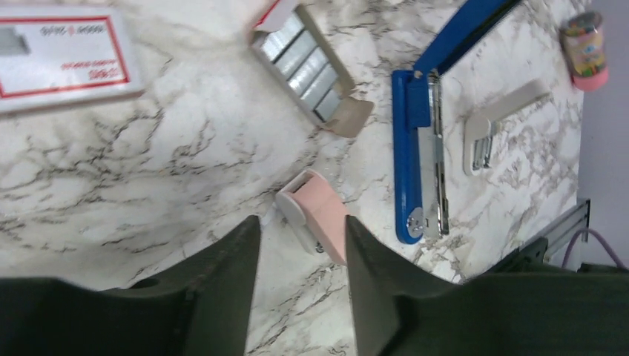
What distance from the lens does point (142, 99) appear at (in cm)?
15.6

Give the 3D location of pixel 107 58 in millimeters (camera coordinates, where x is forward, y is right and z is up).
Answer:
(132, -87, 51)

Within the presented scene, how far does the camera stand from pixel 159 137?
163 millimetres

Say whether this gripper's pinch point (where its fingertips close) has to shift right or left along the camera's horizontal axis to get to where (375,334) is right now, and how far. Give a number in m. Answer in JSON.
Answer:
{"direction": "right", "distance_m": 0.021}

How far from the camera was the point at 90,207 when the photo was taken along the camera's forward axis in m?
0.148

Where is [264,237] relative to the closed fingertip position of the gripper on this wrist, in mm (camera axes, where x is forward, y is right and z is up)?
(57, -27, -17)

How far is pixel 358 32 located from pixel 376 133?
7.7 centimetres

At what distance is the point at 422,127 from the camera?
0.259 m

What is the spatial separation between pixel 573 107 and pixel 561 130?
0.065m

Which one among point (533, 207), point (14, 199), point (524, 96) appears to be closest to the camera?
point (14, 199)

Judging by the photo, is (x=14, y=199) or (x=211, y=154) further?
(x=211, y=154)

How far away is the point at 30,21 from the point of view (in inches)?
4.64

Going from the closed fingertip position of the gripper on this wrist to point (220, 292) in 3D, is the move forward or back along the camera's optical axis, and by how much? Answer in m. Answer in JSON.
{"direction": "back", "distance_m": 0.064}

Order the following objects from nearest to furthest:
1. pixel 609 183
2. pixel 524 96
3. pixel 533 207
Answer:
pixel 524 96 → pixel 533 207 → pixel 609 183

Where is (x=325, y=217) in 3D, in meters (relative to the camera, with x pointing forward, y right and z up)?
(0.188, 0.005, -0.021)

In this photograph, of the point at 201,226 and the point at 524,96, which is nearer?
the point at 201,226

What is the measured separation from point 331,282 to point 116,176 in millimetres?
163

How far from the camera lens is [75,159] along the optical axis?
143 mm

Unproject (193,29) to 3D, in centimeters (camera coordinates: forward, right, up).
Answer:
(16.7, -6.5, 8.0)

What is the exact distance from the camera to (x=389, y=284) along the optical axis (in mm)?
71

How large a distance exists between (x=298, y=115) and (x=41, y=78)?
13.0cm

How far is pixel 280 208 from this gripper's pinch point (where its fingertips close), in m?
0.063

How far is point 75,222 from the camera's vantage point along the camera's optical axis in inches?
5.72

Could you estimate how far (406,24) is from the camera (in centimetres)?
26.6

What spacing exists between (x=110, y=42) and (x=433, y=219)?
24.5 cm

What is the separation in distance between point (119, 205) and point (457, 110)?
0.307m

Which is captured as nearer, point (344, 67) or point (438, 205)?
point (344, 67)
